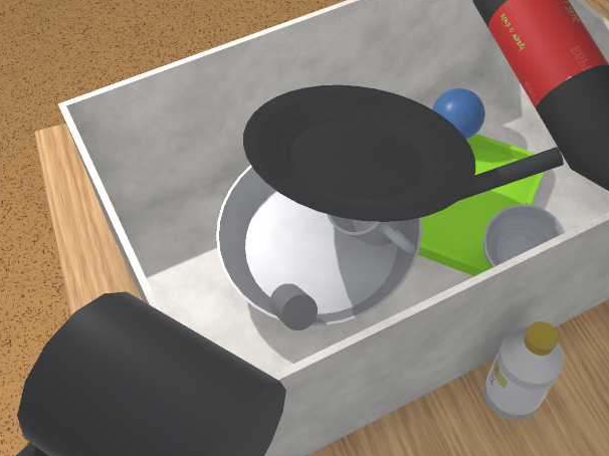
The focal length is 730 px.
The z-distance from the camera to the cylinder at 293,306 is 0.76 m.
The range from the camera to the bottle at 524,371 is 0.72 m.
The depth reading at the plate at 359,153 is 0.80 m.
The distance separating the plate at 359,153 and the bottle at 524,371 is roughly 0.28 m.
